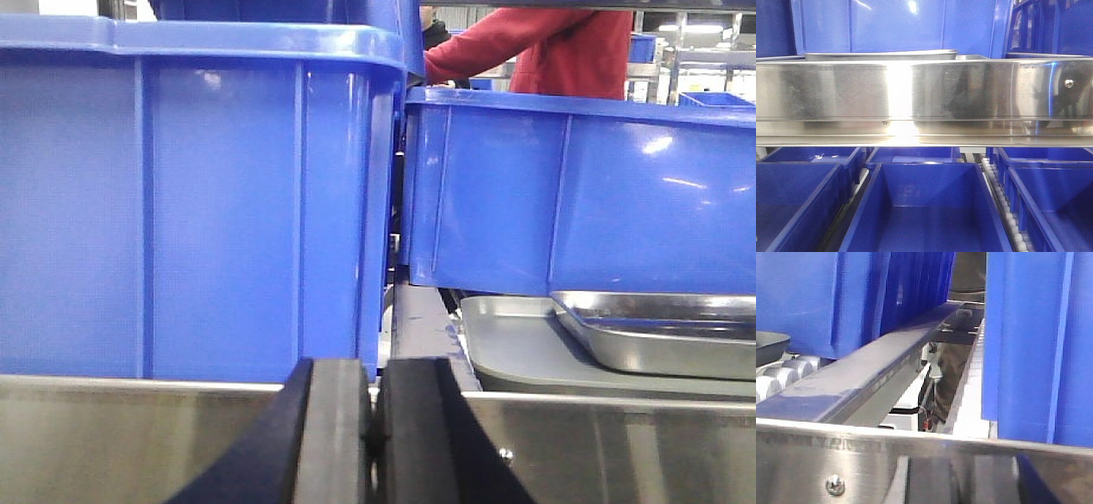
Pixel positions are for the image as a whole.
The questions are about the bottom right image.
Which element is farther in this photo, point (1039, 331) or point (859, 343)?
point (859, 343)

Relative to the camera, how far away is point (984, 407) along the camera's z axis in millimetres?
264

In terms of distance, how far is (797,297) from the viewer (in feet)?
1.627

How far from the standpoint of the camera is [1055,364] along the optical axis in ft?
0.727

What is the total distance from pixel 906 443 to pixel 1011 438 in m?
0.060

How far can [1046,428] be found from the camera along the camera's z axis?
235 mm

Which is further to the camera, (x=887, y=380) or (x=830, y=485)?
(x=887, y=380)

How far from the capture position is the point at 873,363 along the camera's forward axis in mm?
373

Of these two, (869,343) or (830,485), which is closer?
(830,485)

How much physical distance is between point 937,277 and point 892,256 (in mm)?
396

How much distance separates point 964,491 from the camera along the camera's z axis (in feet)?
0.324

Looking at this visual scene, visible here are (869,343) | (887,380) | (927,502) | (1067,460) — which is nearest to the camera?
(927,502)

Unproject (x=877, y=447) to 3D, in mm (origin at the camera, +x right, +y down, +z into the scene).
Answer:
(-20, 31, 223)

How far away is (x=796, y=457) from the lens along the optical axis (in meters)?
0.223

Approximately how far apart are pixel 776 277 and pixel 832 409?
0.280 meters

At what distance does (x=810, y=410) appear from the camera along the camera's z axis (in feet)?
0.836

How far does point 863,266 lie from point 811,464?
29.6 cm

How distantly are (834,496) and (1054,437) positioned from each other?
10.5 cm

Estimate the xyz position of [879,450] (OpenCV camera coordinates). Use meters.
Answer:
(-0.020, 0.032, 0.224)

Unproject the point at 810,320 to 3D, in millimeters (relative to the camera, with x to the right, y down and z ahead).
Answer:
(-113, -58, 501)

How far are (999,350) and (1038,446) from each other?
0.067m

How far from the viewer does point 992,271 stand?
0.248m

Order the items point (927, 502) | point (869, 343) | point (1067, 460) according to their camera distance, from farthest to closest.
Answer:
point (869, 343) → point (1067, 460) → point (927, 502)
